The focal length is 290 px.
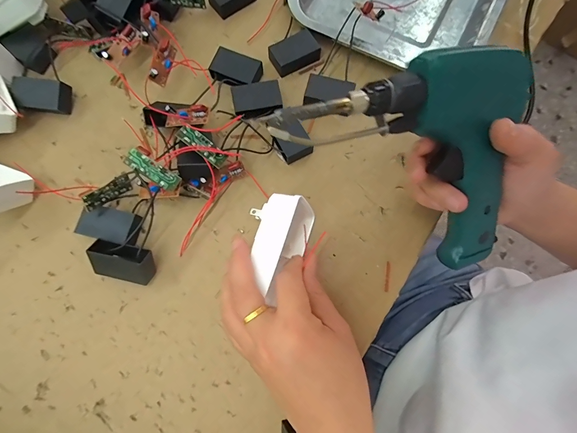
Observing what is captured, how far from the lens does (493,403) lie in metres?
0.19

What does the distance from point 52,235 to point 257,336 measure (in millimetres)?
226

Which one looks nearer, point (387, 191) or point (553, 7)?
point (387, 191)

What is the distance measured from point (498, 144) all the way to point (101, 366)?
0.35 m

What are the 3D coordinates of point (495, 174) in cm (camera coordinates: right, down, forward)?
(15.5, -3.2, 22.1)

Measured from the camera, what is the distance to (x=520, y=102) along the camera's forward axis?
19.6cm

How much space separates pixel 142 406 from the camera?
23.8 cm

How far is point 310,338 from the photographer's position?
0.18 m

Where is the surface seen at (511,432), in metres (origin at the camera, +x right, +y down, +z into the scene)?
(0.130, 0.126, 0.171)

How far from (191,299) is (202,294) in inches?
0.40

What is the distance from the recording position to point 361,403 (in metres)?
0.19

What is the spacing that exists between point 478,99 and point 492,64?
0.02 metres

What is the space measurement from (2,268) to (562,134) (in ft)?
5.85

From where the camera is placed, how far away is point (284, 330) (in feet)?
0.59

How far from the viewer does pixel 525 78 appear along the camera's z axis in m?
0.19

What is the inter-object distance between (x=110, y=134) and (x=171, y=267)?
153 millimetres

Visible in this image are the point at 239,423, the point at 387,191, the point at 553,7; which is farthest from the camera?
the point at 553,7

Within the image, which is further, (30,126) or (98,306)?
(30,126)

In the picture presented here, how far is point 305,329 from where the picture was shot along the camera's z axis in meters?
0.18

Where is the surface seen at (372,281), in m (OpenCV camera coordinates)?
(0.075, 0.058, 0.263)

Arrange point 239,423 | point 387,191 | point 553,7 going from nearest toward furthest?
1. point 239,423
2. point 387,191
3. point 553,7

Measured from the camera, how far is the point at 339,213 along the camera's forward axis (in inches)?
10.98

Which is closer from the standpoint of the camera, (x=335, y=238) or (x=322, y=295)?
(x=322, y=295)
